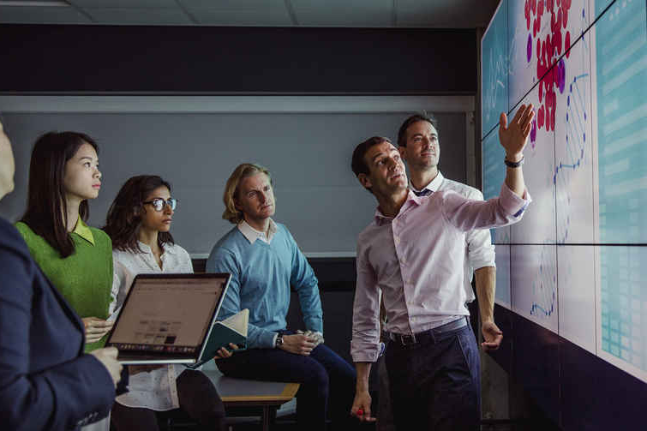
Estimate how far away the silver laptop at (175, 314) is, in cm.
168.1
